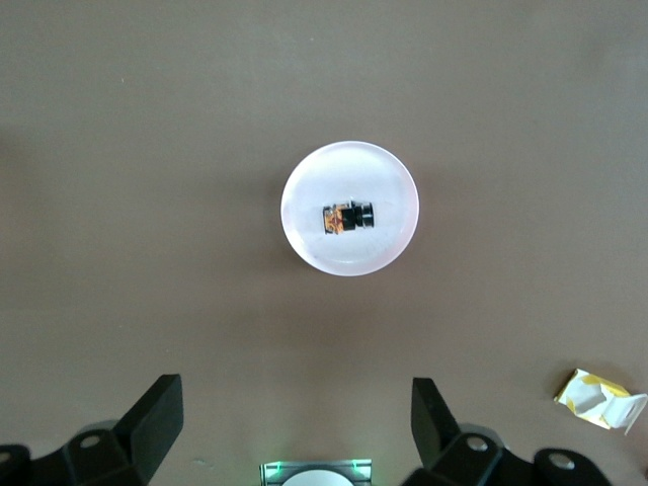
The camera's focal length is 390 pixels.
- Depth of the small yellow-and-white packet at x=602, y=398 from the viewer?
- 63 cm or so.
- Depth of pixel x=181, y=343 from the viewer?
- 60 cm or so.
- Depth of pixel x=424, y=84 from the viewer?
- 49 cm or so.
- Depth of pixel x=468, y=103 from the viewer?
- 50 cm or so.
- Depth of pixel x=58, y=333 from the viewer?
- 59 cm or so.
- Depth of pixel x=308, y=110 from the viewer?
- 50 cm or so.
